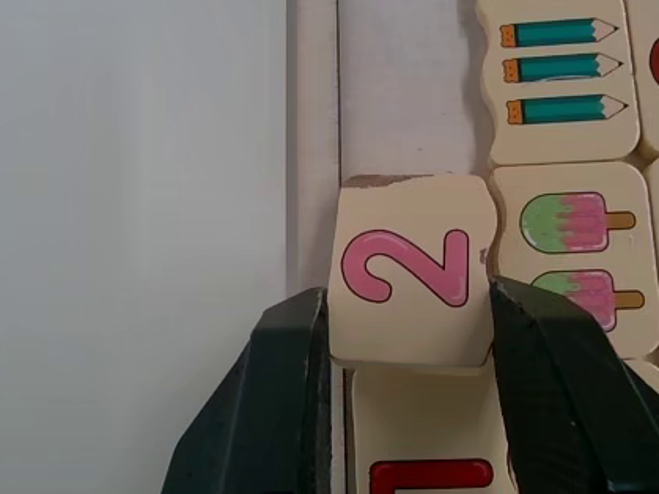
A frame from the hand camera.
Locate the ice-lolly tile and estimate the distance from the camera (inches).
<574, 249>, 4 inches
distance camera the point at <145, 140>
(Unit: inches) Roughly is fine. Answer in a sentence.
The distance from the camera to the point at <145, 140> comes out to 5 inches.
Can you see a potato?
No.
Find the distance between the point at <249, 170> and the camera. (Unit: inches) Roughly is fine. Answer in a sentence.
Measured from the camera, the point at <249, 170> is 5 inches away.
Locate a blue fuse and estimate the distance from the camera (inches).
There isn't a blue fuse in this view.
